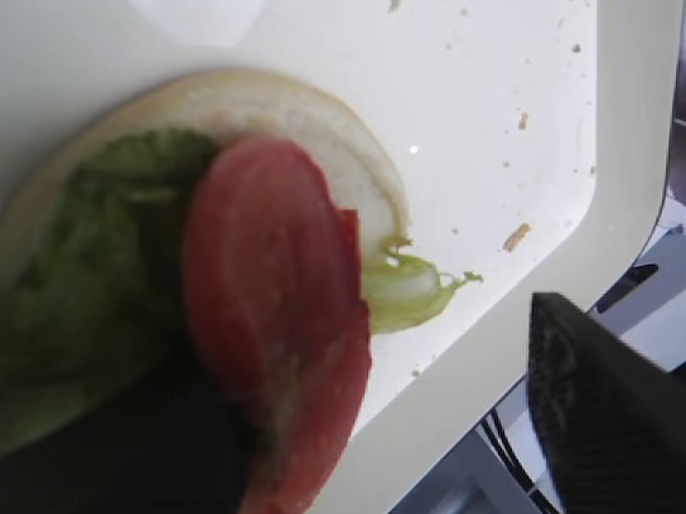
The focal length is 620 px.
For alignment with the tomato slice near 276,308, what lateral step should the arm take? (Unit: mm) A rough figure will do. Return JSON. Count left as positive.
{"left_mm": 21}
